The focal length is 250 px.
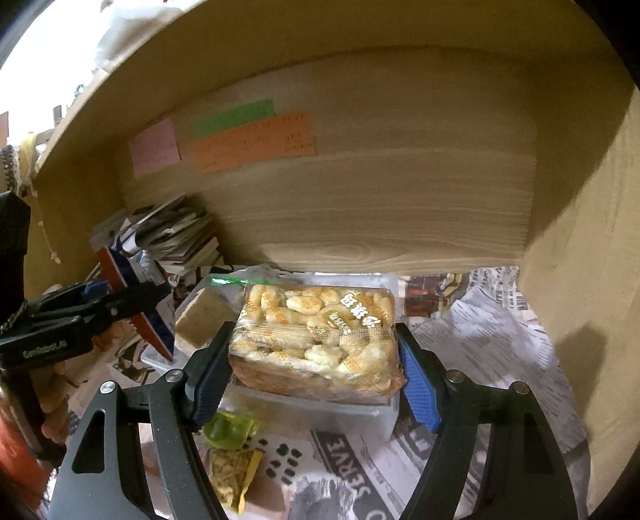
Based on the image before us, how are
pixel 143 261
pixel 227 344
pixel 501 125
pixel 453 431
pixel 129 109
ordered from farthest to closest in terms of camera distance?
pixel 129 109, pixel 501 125, pixel 143 261, pixel 227 344, pixel 453 431

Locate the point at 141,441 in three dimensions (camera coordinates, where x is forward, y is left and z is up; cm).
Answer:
(17.2, 19.5, -20.0)

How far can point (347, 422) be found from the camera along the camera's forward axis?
19.1 cm

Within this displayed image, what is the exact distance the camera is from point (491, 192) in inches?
10.22

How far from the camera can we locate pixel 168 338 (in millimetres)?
154

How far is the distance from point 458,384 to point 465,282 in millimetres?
312

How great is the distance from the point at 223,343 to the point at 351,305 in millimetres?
58

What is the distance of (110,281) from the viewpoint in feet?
0.396

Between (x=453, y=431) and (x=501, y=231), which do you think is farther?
(x=501, y=231)

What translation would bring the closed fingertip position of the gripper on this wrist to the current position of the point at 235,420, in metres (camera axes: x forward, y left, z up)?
(0.061, 0.074, -0.110)

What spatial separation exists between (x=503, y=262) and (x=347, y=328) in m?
0.350

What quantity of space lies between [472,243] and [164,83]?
1.575ft

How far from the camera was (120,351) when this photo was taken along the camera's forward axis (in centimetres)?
29.4

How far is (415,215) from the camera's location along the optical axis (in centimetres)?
31.5

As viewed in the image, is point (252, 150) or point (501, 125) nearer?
point (501, 125)

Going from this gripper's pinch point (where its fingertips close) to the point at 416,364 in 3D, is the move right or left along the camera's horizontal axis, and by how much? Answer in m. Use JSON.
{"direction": "right", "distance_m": 0.036}

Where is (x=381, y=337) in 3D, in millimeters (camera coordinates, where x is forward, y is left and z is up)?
(92, -27, -29)

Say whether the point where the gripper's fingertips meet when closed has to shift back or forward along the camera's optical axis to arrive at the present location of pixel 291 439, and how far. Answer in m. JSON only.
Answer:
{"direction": "forward", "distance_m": 0.058}

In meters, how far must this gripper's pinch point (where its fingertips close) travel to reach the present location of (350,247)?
0.253

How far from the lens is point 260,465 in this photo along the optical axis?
0.162 meters

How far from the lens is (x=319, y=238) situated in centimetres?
37.3

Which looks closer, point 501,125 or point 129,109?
point 501,125

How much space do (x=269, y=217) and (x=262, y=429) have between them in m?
0.295

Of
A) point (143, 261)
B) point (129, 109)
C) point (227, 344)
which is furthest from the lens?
point (129, 109)

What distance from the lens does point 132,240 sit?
0.274m

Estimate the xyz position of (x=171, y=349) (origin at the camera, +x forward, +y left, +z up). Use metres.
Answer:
(0.153, 0.106, -0.063)

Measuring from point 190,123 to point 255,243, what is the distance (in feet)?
0.773
